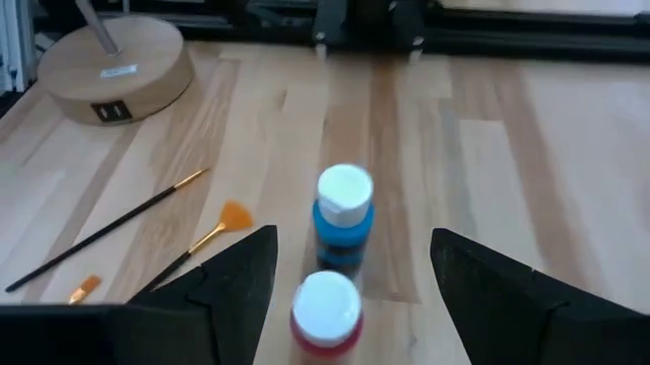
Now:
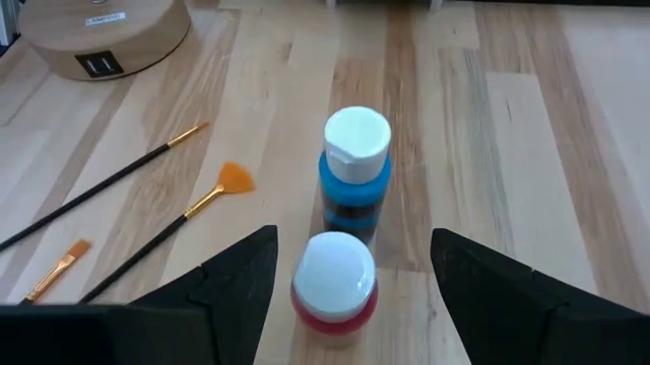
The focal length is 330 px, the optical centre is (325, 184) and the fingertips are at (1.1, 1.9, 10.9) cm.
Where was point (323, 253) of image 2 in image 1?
[317, 289]
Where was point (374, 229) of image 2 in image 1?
[360, 265]
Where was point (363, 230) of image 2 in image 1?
[350, 266]
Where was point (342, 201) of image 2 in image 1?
[332, 241]
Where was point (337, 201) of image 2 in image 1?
[328, 241]
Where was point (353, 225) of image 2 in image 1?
[342, 261]
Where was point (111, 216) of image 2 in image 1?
[120, 253]
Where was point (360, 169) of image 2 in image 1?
[347, 216]
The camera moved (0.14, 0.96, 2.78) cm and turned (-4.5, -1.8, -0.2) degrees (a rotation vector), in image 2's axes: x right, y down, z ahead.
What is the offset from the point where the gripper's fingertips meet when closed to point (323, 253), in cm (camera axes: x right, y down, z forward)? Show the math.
In image 1: (317, 289)
Lens distortion: small
With the camera's turn undone = (317, 289) rotated by (4.5, 1.8, 0.2) degrees = (327, 261)
Parallax in y = 261 − 253 = 8 px, too small to triangulate
Depth ≈ 10.7 cm
Right of the camera = (x − centre x) × depth / focal length = (323 − 325) × 10.7 / 330 = -0.1 cm
Down from the camera = (y − centre y) × depth / focal length = (253 − 184) × 10.7 / 330 = 2.2 cm
From the fingertips = (right, down, depth) − fingertips = (-0.1, 2.2, 10.7) − (1.1, 1.9, 10.9) = (-1.2, 0.3, -0.2) cm
Would the fingertips close on that exact spot? yes
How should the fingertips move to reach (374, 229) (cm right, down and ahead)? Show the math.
In image 1: (360, 265)
Lens distortion: small
With the camera's turn undone = (360, 265) rotated by (4.5, 1.8, 0.2) degrees = (370, 238)
Parallax in y = 238 − 229 = 9 px, too small to triangulate
Depth ≈ 19.1 cm
Right of the camera = (x − centre x) × depth / focal length = (374 − 325) × 19.1 / 330 = 2.8 cm
Down from the camera = (y − centre y) × depth / focal length = (229 − 184) × 19.1 / 330 = 2.6 cm
From the fingertips = (right, down, depth) − fingertips = (2.8, 2.6, 19.1) − (1.1, 1.9, 10.9) = (1.7, 0.7, 8.2) cm
Would the fingertips close on that exact spot? no
